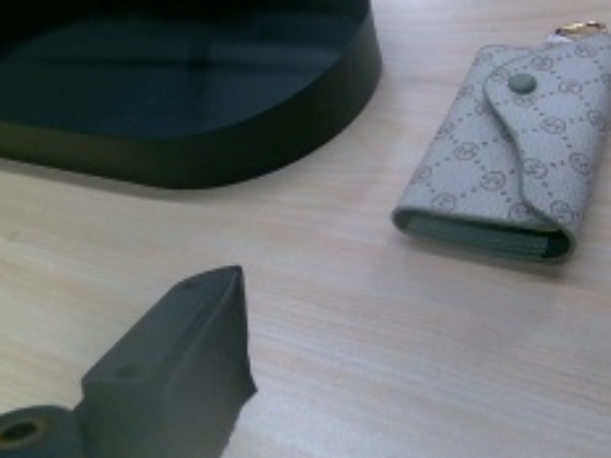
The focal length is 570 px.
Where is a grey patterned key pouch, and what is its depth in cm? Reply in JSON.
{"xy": [496, 198], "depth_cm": 19.1}
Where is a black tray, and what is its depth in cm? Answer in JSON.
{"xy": [156, 75], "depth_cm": 32.5}
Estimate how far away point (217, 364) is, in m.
0.087
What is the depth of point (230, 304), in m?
0.092
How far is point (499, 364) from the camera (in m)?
0.176
